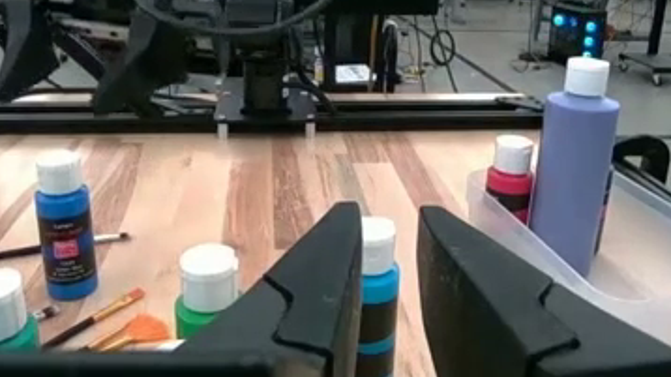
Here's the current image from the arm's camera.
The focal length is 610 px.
Operator: How big is the small blue paint bottle located at (60, 199) along its longest side? Answer in centimetres.
Robot: My estimate is 10.4 cm.
Operator: Measure the width of the small blue paint bottle located at (60, 199) from the image. Answer in centimetres.
Robot: About 3.2 cm, judging by the image.
Operator: distance from camera to the small blue paint bottle located at (60, 199)? Answer in centimetres.
Robot: Roughly 40.2 cm from the viewpoint.
